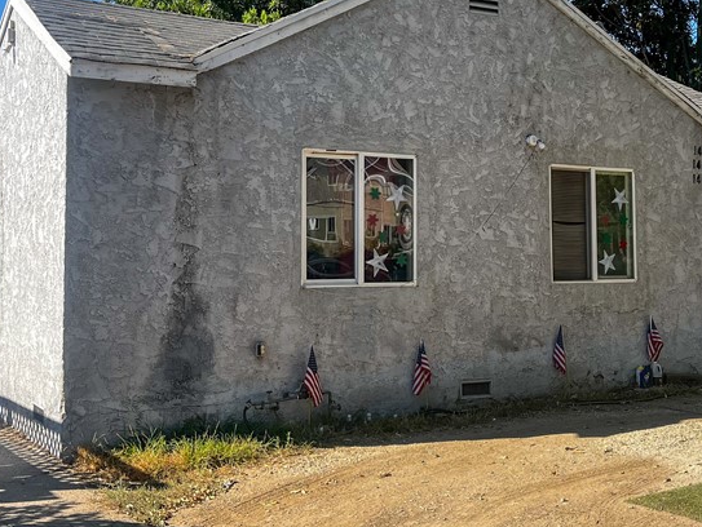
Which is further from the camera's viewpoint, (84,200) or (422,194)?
(422,194)

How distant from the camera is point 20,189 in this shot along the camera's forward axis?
9.04 meters

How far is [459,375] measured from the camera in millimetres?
9659

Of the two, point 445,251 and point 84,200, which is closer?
point 84,200

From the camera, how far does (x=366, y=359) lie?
9.06m

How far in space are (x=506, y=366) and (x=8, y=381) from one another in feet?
17.6

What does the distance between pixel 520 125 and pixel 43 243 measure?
17.4 ft

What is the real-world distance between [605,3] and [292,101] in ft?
47.3

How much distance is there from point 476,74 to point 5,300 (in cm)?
566

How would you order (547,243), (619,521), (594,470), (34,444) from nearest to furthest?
1. (619,521)
2. (594,470)
3. (34,444)
4. (547,243)

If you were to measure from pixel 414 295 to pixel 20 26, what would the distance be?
499 centimetres

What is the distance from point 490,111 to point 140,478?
544 centimetres

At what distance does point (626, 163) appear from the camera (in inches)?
426

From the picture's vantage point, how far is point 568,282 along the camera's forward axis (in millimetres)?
10379

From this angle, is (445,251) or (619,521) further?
(445,251)

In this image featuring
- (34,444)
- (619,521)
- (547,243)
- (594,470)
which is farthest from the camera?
(547,243)

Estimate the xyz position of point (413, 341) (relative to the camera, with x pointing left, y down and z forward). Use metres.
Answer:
(-0.66, 0.82, 9.35)

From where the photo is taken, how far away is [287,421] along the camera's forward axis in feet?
28.2

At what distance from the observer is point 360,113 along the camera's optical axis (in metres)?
9.04

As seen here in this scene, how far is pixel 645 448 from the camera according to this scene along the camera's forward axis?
7.87 meters

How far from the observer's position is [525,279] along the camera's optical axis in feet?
32.9

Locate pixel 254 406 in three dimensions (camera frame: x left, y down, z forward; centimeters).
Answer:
(92, 135, 848)

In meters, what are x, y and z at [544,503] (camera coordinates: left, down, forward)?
(-1.39, 1.71, 6.33)
